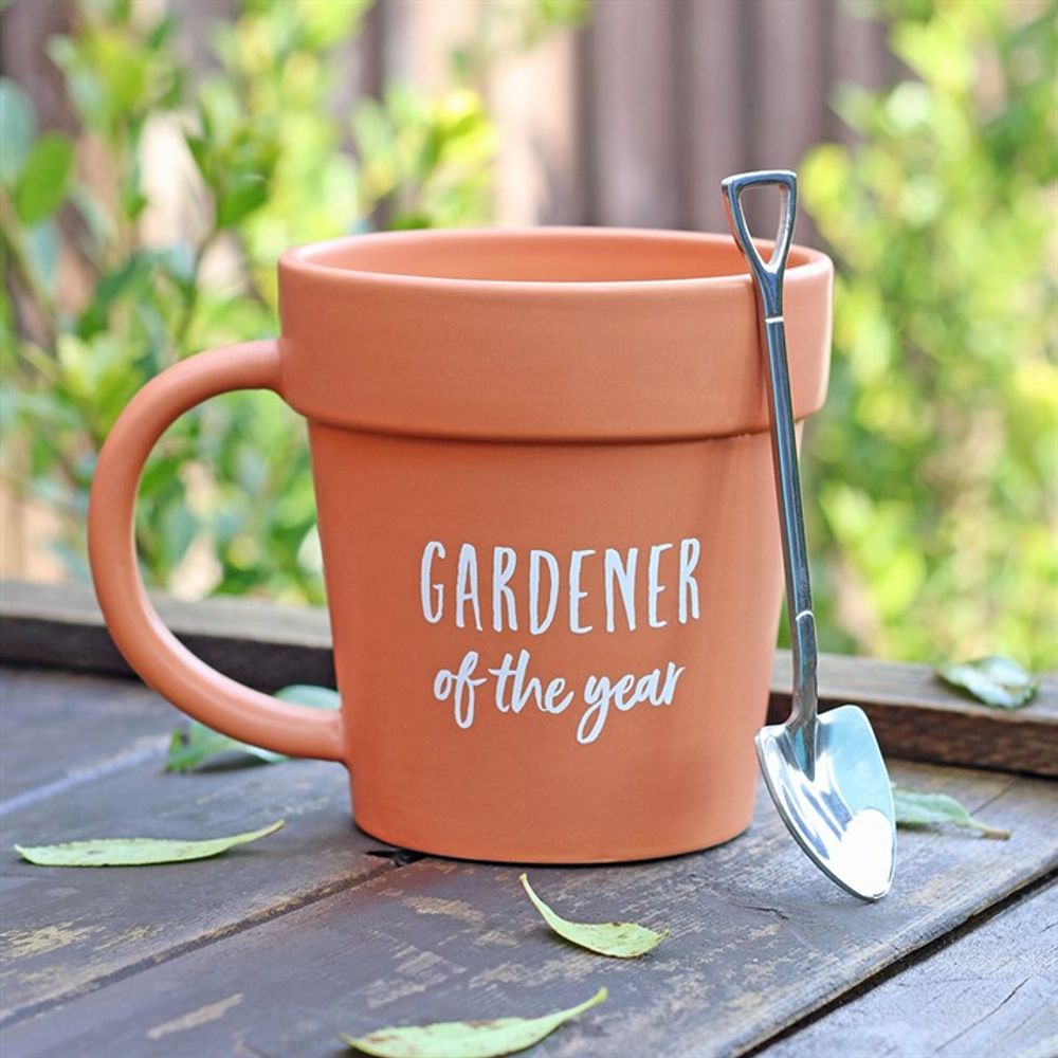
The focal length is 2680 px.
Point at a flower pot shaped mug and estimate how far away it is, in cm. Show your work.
Pixel: (512, 530)
Edge pixels: (496, 234), (528, 858)
Apparent size = sqrt((528 - 496)^2 + (858 - 234)^2) = 625 px
True size: about 10.6 cm
Distance from the camera = focal length * true size / apparent size = 2680 * 10.6 / 625 = 45.5 cm
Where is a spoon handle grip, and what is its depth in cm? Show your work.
Pixel: (780, 419)
Edge pixels: (759, 174), (809, 719)
Apparent size = sqrt((809 - 759)^2 + (719 - 174)^2) = 547 px
True size: about 9.2 cm
Distance from the camera = focal length * true size / apparent size = 2680 * 9.2 / 547 = 45.1 cm
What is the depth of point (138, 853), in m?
0.465
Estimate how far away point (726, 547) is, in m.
0.456
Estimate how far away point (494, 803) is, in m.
0.462
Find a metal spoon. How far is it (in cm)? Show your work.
Pixel: (837, 741)
Edge pixels: (747, 175), (853, 894)
Apparent size = sqrt((853 - 747)^2 + (894 - 175)^2) = 727 px
True size: about 12.4 cm
Distance from the camera = focal length * true size / apparent size = 2680 * 12.4 / 727 = 45.7 cm
